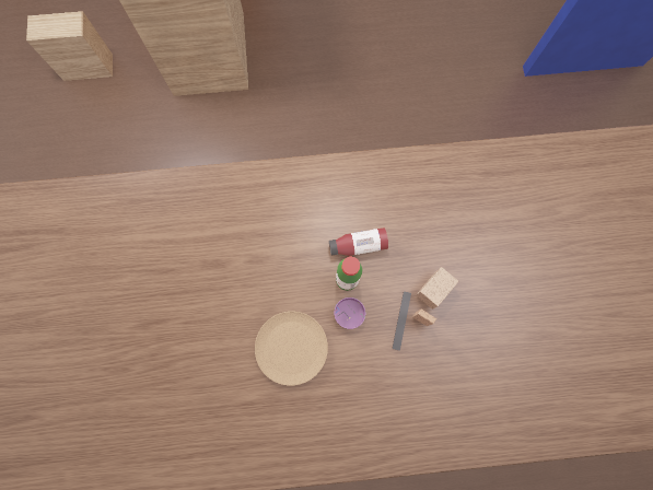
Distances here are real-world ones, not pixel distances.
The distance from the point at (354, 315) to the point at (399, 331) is 0.090 meters.
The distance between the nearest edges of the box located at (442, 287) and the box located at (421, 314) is 0.023 meters.
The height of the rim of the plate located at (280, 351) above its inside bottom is 0.008 meters.
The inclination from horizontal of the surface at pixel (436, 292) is 0°.
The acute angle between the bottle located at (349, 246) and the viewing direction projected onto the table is 79°.
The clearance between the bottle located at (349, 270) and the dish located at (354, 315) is 0.016 meters.
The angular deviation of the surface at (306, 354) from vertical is 90°.
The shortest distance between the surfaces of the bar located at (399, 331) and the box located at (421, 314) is 0.011 meters.
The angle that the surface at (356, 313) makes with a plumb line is 89°.
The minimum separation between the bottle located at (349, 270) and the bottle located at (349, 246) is 0.021 meters.
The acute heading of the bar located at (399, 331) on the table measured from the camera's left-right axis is 77°.
